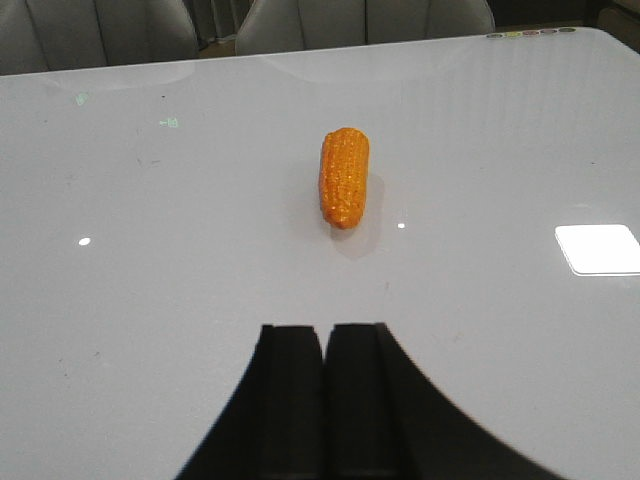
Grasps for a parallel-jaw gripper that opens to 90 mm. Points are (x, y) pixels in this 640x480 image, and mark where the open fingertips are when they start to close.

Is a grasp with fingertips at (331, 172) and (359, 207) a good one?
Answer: No

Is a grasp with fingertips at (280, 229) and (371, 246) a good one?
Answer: No

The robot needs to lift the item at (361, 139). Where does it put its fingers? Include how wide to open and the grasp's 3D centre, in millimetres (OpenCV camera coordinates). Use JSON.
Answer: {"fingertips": [[310, 190], [379, 189]], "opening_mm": 62, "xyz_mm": [25, -34, 440]}

